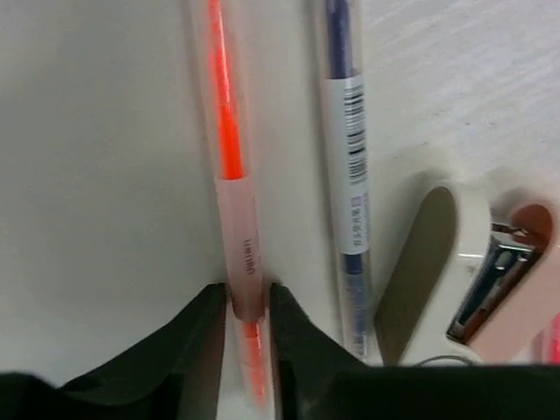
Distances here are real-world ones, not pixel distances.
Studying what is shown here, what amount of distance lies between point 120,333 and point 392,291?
9.0 cm

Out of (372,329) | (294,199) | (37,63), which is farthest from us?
(372,329)

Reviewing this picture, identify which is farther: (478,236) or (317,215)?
(317,215)

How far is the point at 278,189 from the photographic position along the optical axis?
12.9 cm

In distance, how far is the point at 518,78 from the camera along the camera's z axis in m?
0.115

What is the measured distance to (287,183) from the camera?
0.422 feet

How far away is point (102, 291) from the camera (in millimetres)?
147

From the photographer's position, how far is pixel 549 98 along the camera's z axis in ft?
0.387

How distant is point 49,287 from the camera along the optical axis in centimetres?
14.6

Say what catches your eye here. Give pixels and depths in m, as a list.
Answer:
- purple-grey pen [345, 102]: 0.114 m
- thin orange-red pen [226, 125]: 0.117 m
- white-and-pink block [443, 248]: 0.116 m

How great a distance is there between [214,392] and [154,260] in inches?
1.86

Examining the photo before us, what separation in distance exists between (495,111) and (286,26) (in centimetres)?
5.5

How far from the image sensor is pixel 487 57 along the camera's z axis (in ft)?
0.370

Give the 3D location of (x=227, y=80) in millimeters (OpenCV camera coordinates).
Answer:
(-12, -30, 112)

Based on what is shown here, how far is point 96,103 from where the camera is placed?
116 mm

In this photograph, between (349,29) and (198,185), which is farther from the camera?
(198,185)

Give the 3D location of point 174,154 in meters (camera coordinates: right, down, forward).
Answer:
(-0.027, -0.014, 0.124)

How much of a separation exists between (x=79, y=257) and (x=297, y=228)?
66mm
